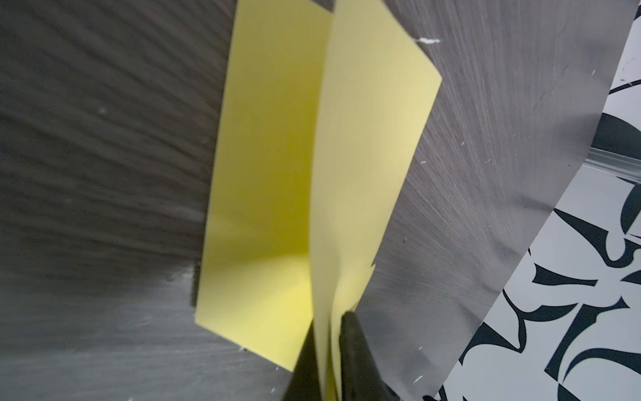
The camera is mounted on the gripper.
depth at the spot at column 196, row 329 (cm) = 9.9
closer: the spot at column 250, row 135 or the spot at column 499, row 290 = spot at column 250, row 135
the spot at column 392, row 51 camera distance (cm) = 9.3
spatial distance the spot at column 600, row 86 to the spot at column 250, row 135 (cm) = 55.1
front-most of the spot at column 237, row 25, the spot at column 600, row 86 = spot at column 237, row 25
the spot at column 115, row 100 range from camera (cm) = 5.7
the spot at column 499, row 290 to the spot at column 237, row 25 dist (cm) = 69.6
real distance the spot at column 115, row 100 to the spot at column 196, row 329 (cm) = 7.8
